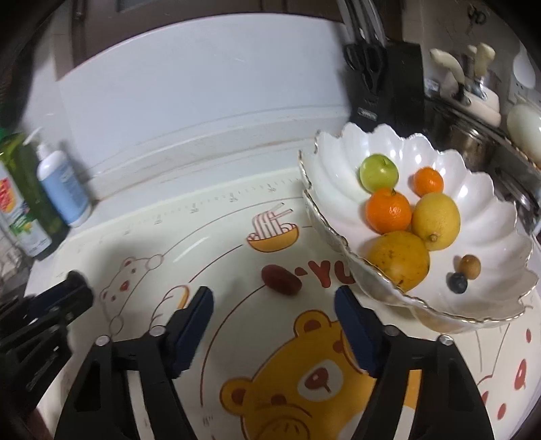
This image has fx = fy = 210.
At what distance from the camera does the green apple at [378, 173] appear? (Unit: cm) approximately 20.5 cm
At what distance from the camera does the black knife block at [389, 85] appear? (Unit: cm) approximately 22.6 cm
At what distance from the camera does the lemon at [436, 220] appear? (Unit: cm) approximately 14.0 cm
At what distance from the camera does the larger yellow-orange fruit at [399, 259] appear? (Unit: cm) approximately 12.0 cm
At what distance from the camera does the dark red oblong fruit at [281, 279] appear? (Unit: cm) approximately 16.3 cm
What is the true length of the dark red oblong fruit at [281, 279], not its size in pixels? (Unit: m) approximately 0.036 m
